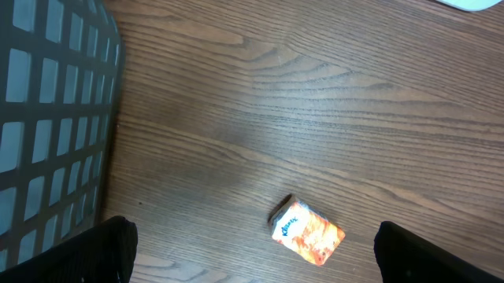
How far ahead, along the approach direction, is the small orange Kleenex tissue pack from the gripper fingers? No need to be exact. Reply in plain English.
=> Looks like 6 inches.
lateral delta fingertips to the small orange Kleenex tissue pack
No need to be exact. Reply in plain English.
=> Looks like 2 inches to the right.
